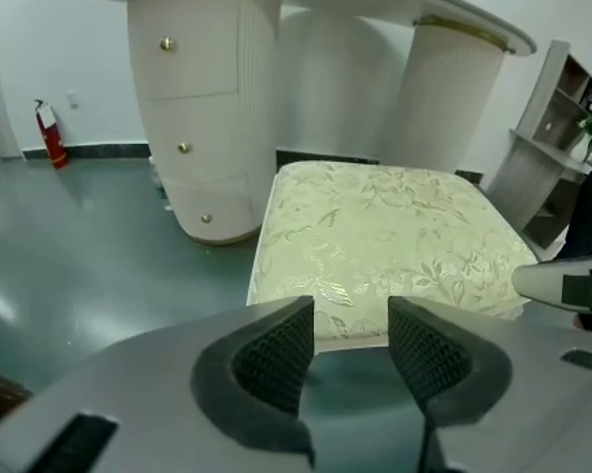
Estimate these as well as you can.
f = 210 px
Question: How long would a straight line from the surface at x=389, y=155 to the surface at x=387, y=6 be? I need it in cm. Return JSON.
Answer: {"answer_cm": 45.9}

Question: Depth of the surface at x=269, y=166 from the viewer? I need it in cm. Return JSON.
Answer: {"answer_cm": 62.5}

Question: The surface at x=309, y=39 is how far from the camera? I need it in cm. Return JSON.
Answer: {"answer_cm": 58.7}

